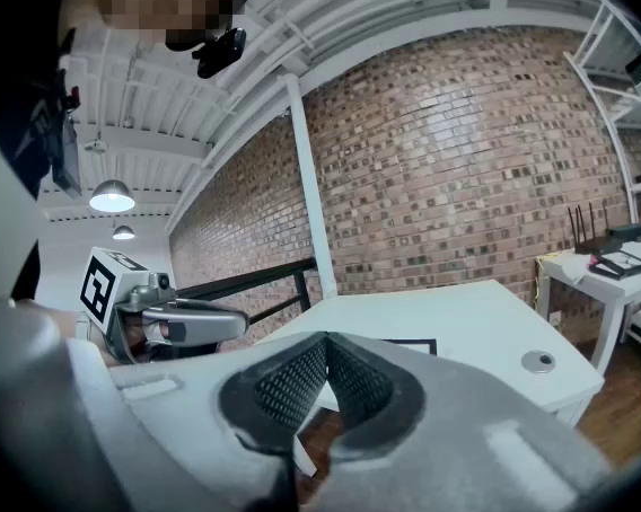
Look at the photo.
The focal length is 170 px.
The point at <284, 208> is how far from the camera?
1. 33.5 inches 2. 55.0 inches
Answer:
2
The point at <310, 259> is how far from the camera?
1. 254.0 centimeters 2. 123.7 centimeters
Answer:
2
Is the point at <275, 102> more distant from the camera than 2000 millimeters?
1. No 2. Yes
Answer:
1
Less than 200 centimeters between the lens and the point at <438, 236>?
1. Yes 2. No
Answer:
1
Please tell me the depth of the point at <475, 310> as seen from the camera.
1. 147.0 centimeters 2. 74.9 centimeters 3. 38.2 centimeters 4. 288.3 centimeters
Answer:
3
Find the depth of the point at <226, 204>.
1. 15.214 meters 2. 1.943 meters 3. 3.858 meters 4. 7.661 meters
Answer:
2
